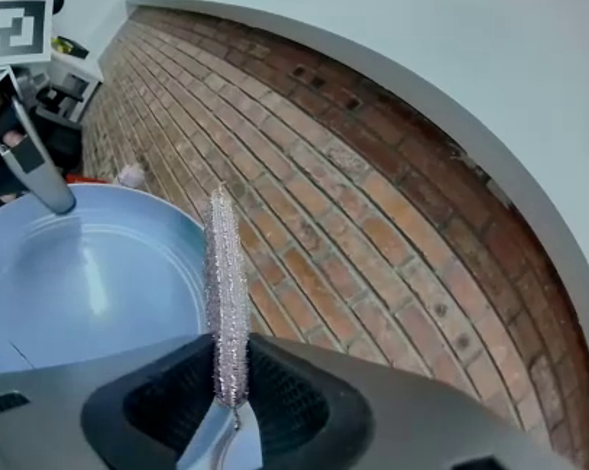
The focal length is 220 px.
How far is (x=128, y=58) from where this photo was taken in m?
0.937

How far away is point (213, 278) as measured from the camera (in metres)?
0.107

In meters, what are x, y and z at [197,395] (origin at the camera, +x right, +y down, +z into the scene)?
(-0.039, 0.074, 0.080)

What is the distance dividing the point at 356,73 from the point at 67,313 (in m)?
0.711

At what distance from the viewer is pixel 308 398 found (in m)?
0.067

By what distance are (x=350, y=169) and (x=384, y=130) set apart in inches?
4.65

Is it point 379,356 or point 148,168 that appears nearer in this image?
point 379,356

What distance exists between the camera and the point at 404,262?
0.436 meters

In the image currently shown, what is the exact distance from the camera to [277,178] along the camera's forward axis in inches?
20.65

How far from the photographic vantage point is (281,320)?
1.599 feet

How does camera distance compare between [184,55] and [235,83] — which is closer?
[235,83]

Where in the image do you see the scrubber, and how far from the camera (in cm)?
[227, 282], 10.6 cm

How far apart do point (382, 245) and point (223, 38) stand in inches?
36.20

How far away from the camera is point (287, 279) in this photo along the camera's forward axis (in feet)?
1.618

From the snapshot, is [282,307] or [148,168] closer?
[282,307]

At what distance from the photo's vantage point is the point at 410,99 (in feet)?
1.304

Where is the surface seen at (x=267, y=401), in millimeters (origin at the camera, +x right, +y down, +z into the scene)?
(-8, 74, 86)

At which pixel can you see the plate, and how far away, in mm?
(52, 282), 120 mm

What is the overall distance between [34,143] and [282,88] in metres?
0.606
